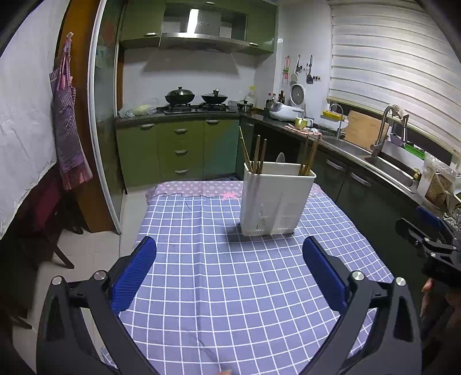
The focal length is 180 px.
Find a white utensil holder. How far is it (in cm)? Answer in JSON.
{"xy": [274, 198], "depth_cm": 34.3}
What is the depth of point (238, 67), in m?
1.96
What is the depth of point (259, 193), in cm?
33.3
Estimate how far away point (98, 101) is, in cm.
89.3
